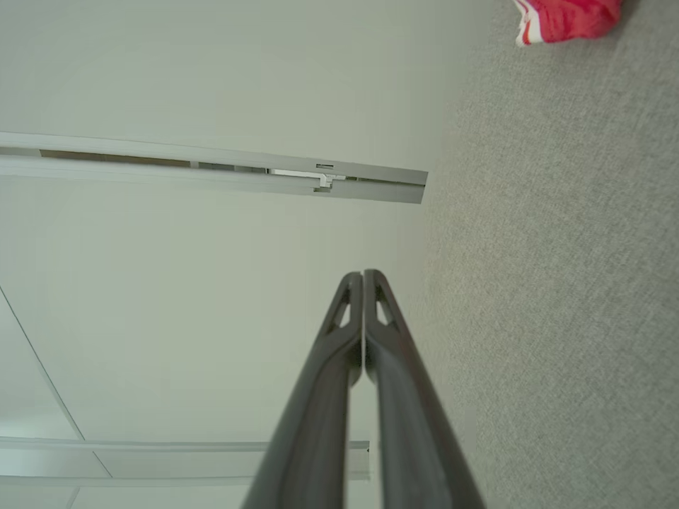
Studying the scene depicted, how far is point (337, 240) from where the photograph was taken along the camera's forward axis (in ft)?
2.686

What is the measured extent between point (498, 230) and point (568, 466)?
143 mm

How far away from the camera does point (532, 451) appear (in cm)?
19.3

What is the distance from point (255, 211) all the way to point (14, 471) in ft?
4.365

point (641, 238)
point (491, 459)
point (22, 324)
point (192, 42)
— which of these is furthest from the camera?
point (22, 324)

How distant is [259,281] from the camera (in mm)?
865

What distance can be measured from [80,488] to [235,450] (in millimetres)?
569

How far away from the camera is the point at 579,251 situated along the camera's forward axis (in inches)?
6.63

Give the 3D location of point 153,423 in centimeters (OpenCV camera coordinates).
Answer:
(-58.7, 53.5, 110.5)

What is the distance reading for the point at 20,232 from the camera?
0.756 m

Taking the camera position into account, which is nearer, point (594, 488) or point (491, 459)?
point (594, 488)

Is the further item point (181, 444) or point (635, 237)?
point (181, 444)

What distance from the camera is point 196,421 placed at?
1.118 meters

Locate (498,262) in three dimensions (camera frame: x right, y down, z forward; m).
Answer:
(0.110, 0.006, 0.237)

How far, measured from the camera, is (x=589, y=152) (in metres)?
0.166

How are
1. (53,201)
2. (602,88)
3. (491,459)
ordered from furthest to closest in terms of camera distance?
1. (53,201)
2. (491,459)
3. (602,88)

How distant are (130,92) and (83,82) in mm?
82

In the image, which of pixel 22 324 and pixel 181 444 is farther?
pixel 181 444

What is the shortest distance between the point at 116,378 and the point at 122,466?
0.449 metres

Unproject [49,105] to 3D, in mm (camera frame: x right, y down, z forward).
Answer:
(-539, -277, 642)

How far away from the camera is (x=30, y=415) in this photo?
1.043 m

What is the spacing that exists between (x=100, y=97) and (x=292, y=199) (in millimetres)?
397

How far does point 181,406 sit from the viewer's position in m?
1.076
